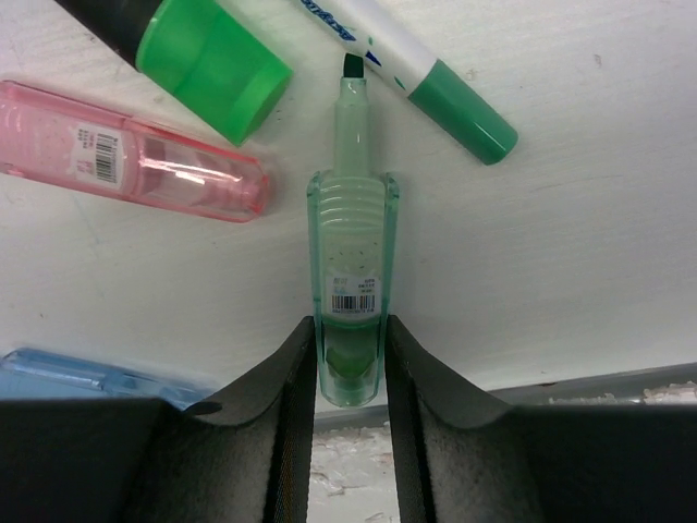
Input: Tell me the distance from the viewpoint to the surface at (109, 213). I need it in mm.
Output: Somewhere near 140 millimeters.
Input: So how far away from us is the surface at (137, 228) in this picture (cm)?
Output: Its depth is about 14.2 centimeters.
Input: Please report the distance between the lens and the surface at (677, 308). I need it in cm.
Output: Estimated at 14.0 centimeters.
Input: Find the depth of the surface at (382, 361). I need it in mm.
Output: Roughly 147 millimeters from the viewpoint.
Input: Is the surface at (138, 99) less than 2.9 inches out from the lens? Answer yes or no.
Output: No
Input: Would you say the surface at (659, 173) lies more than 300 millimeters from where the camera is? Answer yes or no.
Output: No
